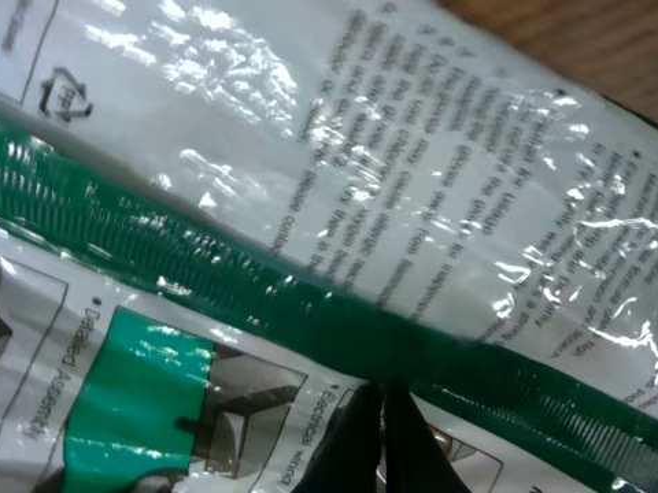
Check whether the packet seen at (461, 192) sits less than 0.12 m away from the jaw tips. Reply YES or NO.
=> YES.
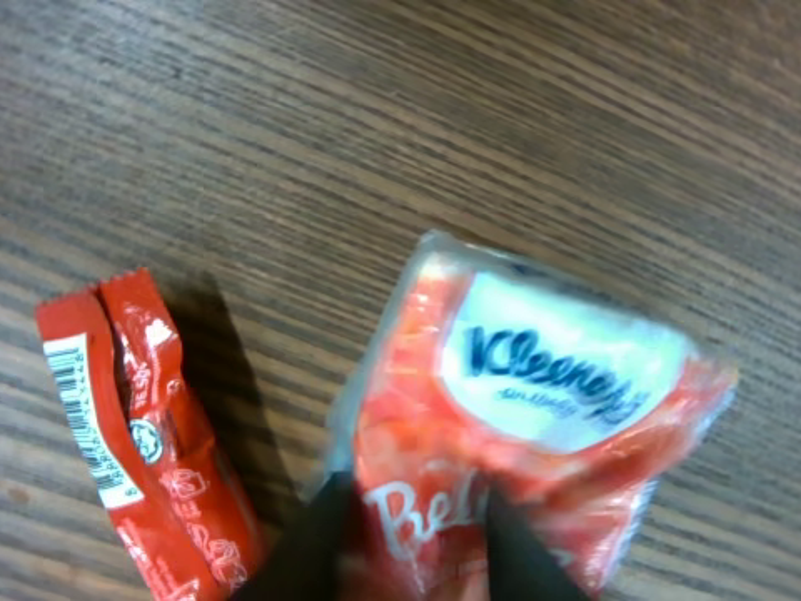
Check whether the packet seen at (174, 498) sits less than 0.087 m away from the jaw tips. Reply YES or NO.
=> YES.
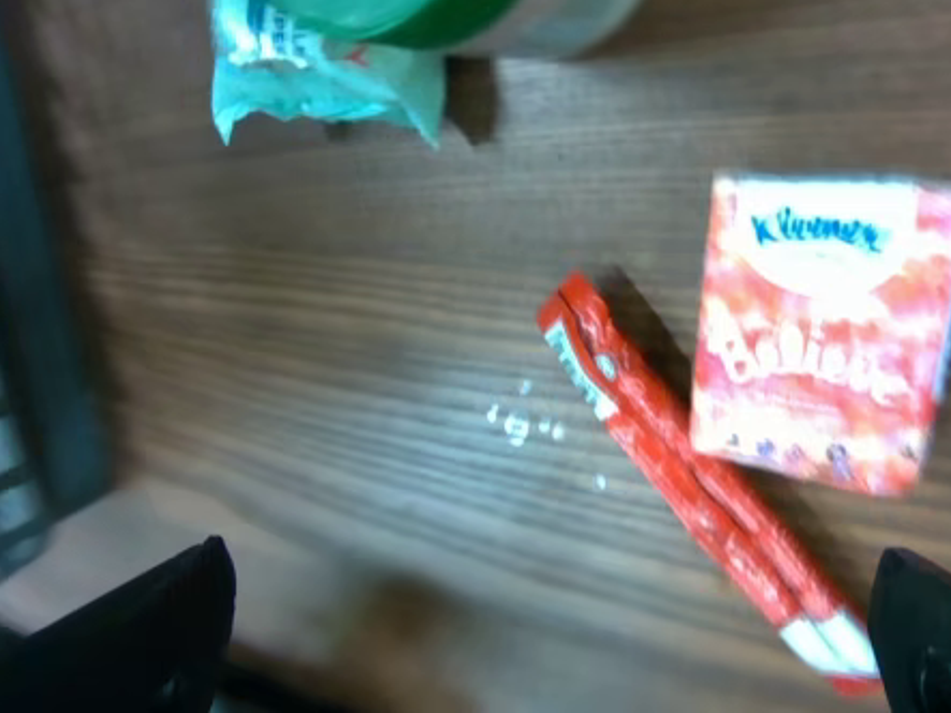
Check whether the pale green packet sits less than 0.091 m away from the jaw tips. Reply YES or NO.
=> NO.
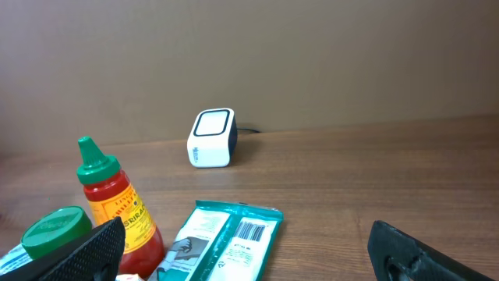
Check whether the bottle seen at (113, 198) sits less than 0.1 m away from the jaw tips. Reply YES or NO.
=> NO.
